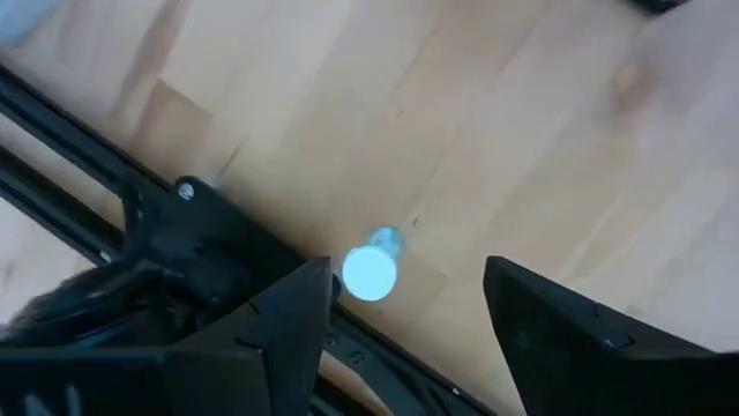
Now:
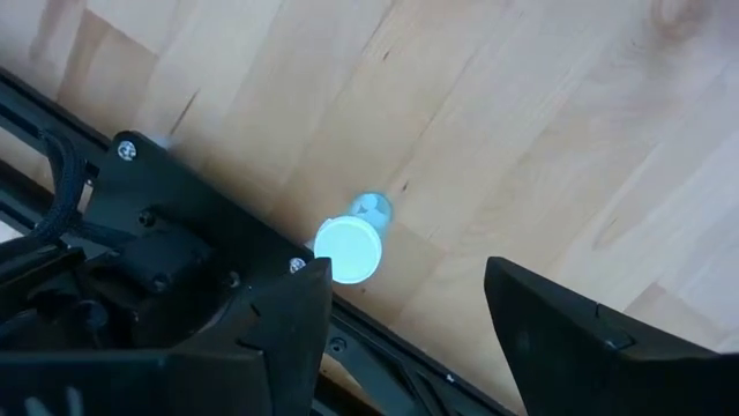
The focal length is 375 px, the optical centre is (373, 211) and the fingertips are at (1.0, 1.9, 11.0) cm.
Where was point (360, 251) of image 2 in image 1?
[379, 274]
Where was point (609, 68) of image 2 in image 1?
[580, 126]
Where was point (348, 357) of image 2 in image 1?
[366, 370]
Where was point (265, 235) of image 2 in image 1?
[295, 260]
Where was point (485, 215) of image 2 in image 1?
[482, 245]
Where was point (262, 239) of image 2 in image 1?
[292, 264]
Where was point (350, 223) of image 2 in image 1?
[371, 251]
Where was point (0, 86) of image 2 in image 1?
[85, 138]
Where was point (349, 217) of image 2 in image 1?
[370, 247]
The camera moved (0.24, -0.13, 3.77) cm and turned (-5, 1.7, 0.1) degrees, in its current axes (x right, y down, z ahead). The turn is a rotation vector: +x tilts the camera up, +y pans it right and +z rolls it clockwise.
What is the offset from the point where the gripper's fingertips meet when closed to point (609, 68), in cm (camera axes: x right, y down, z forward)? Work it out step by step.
Match in image 1: (580, 126)
Lens distortion: small
Without the rotation = (580, 126) rotated by (5, -1.7, -0.1) degrees = (570, 92)
Disparity in x = 570 - 609 = -39 px
Pixels from centre = 570 - 373 = 197 px
Depth = (focal length * move right - pixels from centre * move ahead) / disparity = (375 * 0.24 - 197 * 3.77) / (-39) = (90 - 742.69) / (-39) = -652.69 / (-39) = 16.7 cm
Right of the camera ≈ 10.7 cm
Down from the camera ≈ -6.4 cm
Offset = (right, down, depth) - fingertips = (10.7, -6.4, 16.7) - (1.0, 1.9, 11.0) = (9.7, -8.3, 5.7) cm
Between the fingers? no
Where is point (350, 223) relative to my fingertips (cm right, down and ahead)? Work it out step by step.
Match in image 1: (371, 251)
Lens distortion: small
Without the rotation = (371, 251) rotated by (5, -1.7, -0.1) degrees = (360, 218)
Disparity in x = 360 - 350 = 10 px
Pixels from centre = 360 - 373 = -13 px
Depth = (focal length * move right - pixels from centre * move ahead) / disparity = (375 * 0.24 - (-13) * 3.77) / 10 = (90 - (-49.01)) / 10 = 139.01 / 10 = 13.9 cm
Right of the camera = (x - centre x) * depth / focal length = (350 - 373) * 13.9 / 375 = -0.9 cm
Down from the camera = (y - centre y) * depth / focal length = (223 - 211) * 13.9 / 375 = 0.4 cm
Offset = (right, down, depth) - fingertips = (-0.9, 0.4, 13.9) - (1.0, 1.9, 11.0) = (-1.9, -1.5, 2.9) cm
Between the fingers? no
